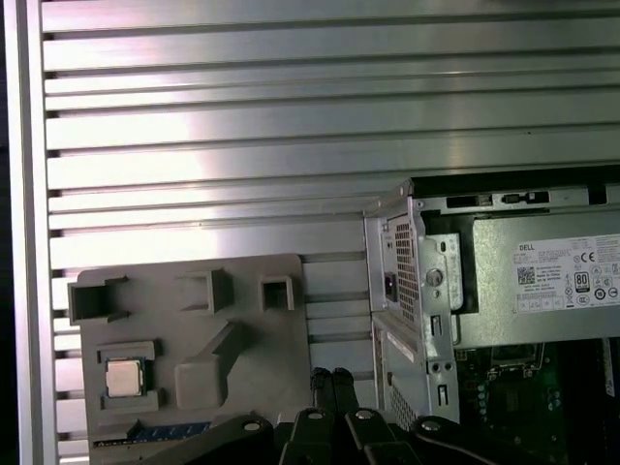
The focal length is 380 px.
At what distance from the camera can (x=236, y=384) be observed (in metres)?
0.37

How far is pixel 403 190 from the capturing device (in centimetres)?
22.7

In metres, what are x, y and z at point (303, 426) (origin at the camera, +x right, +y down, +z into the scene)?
(-0.002, 0.050, 0.101)

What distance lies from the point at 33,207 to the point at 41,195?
0.050 ft

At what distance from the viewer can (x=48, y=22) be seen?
1.265 feet

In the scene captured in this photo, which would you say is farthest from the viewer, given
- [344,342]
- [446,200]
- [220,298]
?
[344,342]

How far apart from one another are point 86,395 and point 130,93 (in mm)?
301

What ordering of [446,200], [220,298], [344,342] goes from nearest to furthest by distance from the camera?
[446,200] < [220,298] < [344,342]

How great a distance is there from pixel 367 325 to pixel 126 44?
0.38 m

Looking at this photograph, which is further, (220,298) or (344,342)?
(344,342)

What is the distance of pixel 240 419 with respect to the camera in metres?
0.11

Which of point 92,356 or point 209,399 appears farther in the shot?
point 92,356

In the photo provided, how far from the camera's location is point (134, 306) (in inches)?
14.59

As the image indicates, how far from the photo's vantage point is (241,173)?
0.38m

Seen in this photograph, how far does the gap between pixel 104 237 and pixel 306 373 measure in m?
0.24

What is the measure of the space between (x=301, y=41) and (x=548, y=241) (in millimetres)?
302

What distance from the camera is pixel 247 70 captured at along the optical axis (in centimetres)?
38.8

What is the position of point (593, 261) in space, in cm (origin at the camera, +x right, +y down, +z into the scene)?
(17.1, 1.4, 22.8)

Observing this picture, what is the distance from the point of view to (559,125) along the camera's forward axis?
0.40 metres

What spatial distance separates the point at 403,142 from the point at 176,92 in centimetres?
23.6

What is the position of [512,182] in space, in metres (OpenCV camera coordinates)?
(0.116, -0.031, 0.218)

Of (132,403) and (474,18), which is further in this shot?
(474,18)

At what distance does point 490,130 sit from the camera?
0.39 m
